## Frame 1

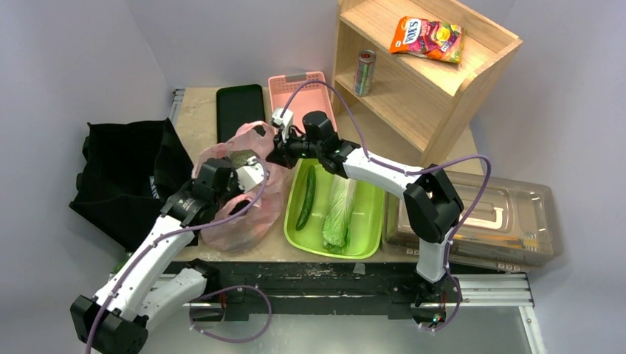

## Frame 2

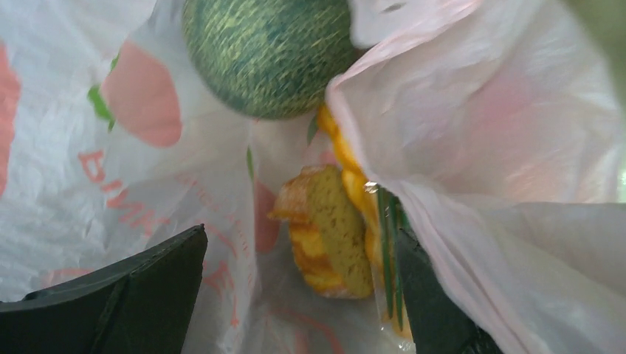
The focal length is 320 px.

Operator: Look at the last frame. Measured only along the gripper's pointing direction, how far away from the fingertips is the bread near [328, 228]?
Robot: Approx. 51mm.
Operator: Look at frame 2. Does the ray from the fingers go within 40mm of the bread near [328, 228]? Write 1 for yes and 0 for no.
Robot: 0
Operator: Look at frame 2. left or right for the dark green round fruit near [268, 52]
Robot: The dark green round fruit near [268, 52]? left.
